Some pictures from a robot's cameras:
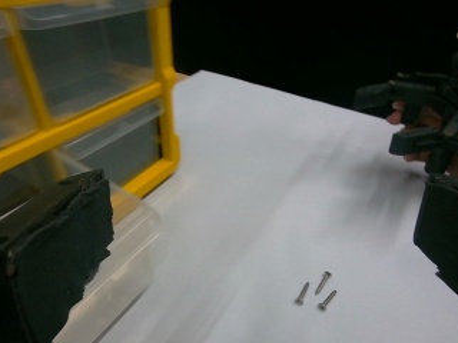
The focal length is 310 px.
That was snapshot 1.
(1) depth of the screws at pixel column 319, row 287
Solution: 0.273 metres.
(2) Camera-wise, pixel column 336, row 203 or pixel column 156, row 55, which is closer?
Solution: Pixel column 156, row 55.
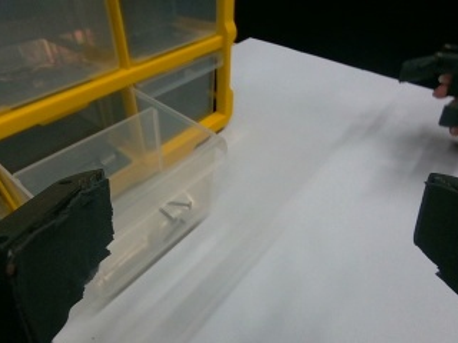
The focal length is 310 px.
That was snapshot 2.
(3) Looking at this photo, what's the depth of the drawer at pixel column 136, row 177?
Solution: 0.279 metres.
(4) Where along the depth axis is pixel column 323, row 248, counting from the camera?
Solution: 0.281 metres.
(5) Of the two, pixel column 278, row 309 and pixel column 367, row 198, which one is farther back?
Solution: Pixel column 367, row 198.
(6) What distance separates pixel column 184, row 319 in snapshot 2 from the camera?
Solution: 0.229 metres.
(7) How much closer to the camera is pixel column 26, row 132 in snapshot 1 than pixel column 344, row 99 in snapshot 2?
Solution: 0.263 metres.
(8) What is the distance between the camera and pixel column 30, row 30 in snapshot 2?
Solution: 0.199 metres.
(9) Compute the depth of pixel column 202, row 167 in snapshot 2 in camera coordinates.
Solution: 0.213 metres.
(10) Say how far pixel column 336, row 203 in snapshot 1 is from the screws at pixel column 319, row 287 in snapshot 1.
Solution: 0.119 metres.
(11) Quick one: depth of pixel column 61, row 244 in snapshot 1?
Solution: 0.068 metres.
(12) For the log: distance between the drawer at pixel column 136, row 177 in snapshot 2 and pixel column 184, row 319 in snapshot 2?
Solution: 0.125 metres.
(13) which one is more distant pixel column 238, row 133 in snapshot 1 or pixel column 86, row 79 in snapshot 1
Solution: Pixel column 238, row 133 in snapshot 1.
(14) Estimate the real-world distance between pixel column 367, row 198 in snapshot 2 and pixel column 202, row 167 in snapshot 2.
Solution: 0.205 metres.
